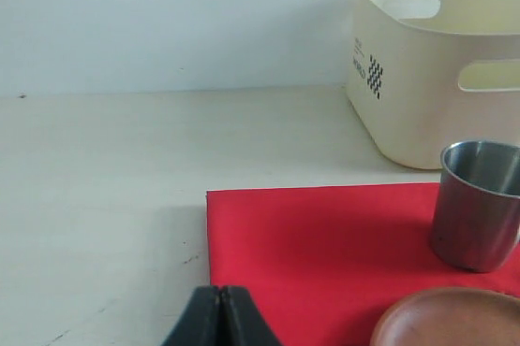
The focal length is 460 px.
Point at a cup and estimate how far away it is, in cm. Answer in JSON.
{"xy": [475, 229], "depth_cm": 32.6}
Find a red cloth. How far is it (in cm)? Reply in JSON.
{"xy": [325, 255], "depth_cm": 36.6}
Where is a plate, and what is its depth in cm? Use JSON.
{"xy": [446, 344], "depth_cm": 28.9}
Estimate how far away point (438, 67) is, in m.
0.408
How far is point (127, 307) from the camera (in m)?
0.343
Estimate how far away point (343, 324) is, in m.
0.314
